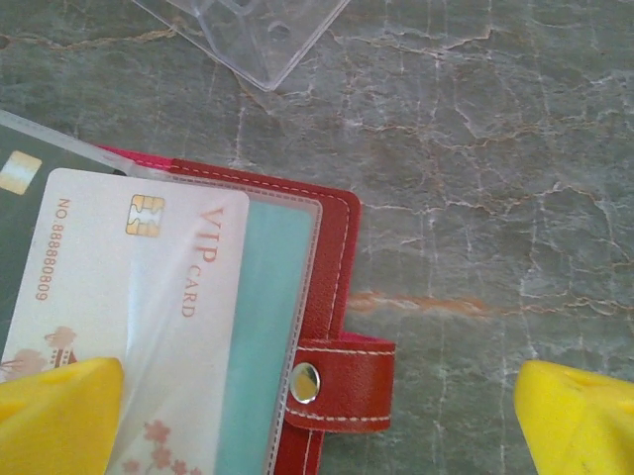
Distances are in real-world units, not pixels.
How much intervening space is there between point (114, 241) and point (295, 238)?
48 millimetres

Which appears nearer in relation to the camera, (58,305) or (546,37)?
(58,305)

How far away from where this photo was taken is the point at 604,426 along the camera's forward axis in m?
0.066

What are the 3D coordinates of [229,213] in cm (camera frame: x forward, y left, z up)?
(10.5, 2.5, 0.6)

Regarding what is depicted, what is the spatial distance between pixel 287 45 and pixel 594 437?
0.131 metres

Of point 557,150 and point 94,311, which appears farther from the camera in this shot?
point 557,150

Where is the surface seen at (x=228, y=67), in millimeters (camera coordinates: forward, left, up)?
(126, 30, 55)

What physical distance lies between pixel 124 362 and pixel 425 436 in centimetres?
8.5

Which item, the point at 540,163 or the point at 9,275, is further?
the point at 540,163

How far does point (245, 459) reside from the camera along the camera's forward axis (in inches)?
3.72

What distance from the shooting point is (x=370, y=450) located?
0.357ft

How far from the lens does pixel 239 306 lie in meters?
0.100

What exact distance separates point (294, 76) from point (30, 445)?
0.115 meters

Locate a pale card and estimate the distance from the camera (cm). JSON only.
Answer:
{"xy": [120, 298], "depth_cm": 9.9}

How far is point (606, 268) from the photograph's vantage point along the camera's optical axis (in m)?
0.122

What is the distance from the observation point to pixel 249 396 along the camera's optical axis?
9.6 cm

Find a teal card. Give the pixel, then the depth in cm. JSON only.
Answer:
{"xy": [269, 328], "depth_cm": 9.9}

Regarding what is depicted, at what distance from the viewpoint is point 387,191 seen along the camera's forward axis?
0.122 metres

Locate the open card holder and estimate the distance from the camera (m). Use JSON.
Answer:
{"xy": [334, 259], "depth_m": 0.110}

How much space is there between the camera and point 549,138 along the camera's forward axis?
5.06 inches
